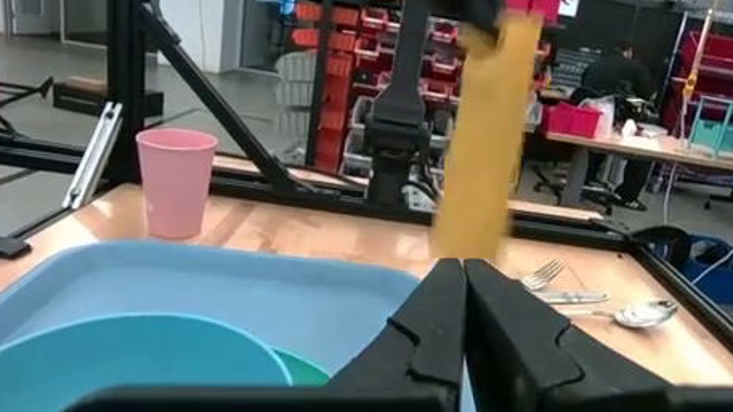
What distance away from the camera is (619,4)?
166.96 inches

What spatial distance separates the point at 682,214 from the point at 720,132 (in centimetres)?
145.6

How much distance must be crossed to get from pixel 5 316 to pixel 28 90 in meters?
4.081

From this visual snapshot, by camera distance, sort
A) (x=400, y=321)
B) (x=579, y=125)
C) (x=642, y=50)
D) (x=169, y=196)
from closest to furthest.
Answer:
1. (x=400, y=321)
2. (x=169, y=196)
3. (x=579, y=125)
4. (x=642, y=50)

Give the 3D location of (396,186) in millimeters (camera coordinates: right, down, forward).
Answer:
(44, -27, 737)

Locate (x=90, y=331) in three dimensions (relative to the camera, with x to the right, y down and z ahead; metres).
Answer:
(-0.139, 0.063, 0.277)

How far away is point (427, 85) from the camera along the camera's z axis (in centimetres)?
233.7

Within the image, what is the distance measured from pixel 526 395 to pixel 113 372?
0.273 metres

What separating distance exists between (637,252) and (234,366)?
63.6 centimetres

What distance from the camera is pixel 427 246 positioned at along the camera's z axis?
0.673 metres

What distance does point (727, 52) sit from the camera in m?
3.452

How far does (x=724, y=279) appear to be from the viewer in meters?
2.588

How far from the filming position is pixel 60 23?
5.065 meters

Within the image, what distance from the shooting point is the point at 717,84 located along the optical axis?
350.4cm

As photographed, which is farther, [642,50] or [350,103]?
[642,50]

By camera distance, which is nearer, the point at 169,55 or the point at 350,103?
the point at 169,55

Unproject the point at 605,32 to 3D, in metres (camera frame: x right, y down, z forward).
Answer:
(2.056, -1.490, 4.281)

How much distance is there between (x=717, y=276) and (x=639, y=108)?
0.975 meters

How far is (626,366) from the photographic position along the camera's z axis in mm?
59

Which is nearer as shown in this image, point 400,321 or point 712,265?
point 400,321

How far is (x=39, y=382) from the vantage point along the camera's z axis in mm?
260

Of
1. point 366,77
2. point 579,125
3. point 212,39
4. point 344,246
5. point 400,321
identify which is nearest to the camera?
point 400,321
